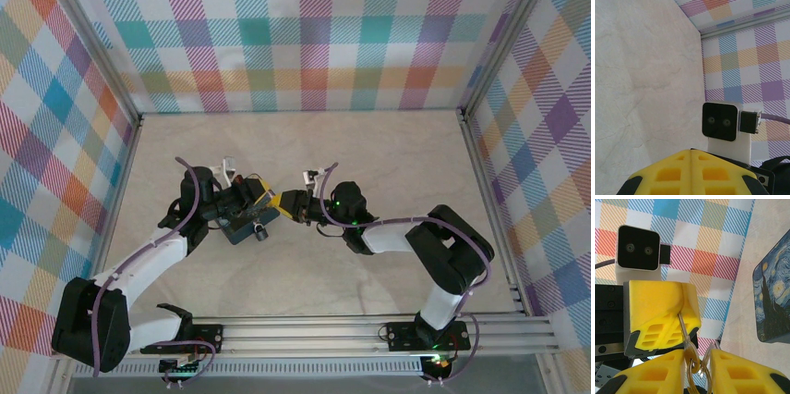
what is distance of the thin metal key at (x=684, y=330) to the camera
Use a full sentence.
The thin metal key at (x=684, y=330) is at a depth of 3.7 inches.
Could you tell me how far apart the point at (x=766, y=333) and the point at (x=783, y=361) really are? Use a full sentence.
The actual distance between the point at (x=766, y=333) and the point at (x=783, y=361) is close to 4.2 inches.
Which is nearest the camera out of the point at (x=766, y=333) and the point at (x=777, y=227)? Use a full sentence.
Of the point at (x=766, y=333) and the point at (x=777, y=227), the lower depth value goes to the point at (x=766, y=333).
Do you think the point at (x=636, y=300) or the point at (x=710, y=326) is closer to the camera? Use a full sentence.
For the point at (x=636, y=300) versus the point at (x=710, y=326), closer to the camera is the point at (x=636, y=300).
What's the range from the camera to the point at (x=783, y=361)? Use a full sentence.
The camera sees the point at (x=783, y=361) at a depth of 10.8 inches.
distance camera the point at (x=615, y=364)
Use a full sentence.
From the lens, the point at (x=615, y=364) is about 8.8 inches away.
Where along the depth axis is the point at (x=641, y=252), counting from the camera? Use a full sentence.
From where the picture was taken, the point at (x=641, y=252) is about 6.6 inches away.
